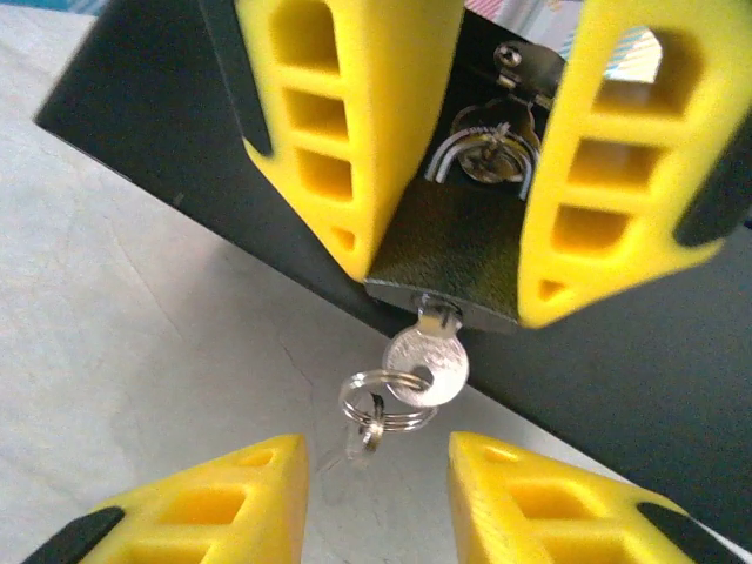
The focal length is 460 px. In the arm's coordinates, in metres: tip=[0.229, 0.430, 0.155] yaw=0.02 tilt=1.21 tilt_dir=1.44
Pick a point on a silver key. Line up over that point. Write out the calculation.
Silver key: pixel (430, 362)
Where the gripper would land: below the picture
Gap right in the picture ≈ 0.005 m
Gap up in the picture ≈ 0.014 m
Picture right, in the arm's axes = (cos(yaw), sin(yaw)) = (cos(0.02), sin(0.02)) = (1.000, 0.020)
Picture up, in the arm's axes = (-sin(yaw), cos(yaw)) = (-0.020, 1.000)
Move = gap right · picture right + gap up · picture up = 0.005 · (1.000, 0.020) + 0.014 · (-0.020, 1.000) = (0.005, 0.014) m
Target = tip + move = (0.229, 0.430) + (0.005, 0.014) = (0.234, 0.444) m
Distance to move = √(0.005² + 0.014²) = 0.015 m
Lined up already (within 0.02 m)? 0.015 < 0.02, so yes
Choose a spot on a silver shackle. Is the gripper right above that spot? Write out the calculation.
Silver shackle: pixel (484, 159)
Where the gripper would land: below the picture
Gap right in the picture ≈ 0.016 m
Gap up in the picture ≈ 0.065 m
Picture right, in the arm's axes = (cos(yaw), sin(yaw)) = (cos(0.02), sin(0.02)) = (1.000, 0.020)
Picture up, in the arm's axes = (-sin(yaw), cos(yaw)) = (-0.020, 1.000)
Move = gap right · picture right + gap up · picture up = 0.016 · (1.000, 0.020) + 0.065 · (-0.020, 1.000) = (0.015, 0.065) m
Target = tip + move = (0.229, 0.430) + (0.015, 0.065) = (0.244, 0.495) m
Distance to move = √(0.015² + 0.065²) = 0.067 m
Lined up (within 0.02 m)? 0.067 ≥ 0.02, so no
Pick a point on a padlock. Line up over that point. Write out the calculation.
Padlock: pixel (458, 253)
Where the gripper would land: below the picture
Gap right in the picture ≈ 0.006 m
Gap up in the picture ≈ 0.031 m
Picture right, in the arm's axes = (cos(yaw), sin(yaw)) = (cos(0.02), sin(0.02)) = (1.000, 0.020)
Picture up, in the arm's axes = (-sin(yaw), cos(yaw)) = (-0.020, 1.000)
Move = gap right · picture right + gap up · picture up = 0.006 · (1.000, 0.020) + 0.031 · (-0.020, 1.000) = (0.005, 0.031) m
Target = tip + move = (0.229, 0.430) + (0.005, 0.031) = (0.234, 0.461) m
Distance to move = √(0.005² + 0.031²) = 0.031 m
Lined up already (within 0.02 m)? 0.031 ≥ 0.02, so no
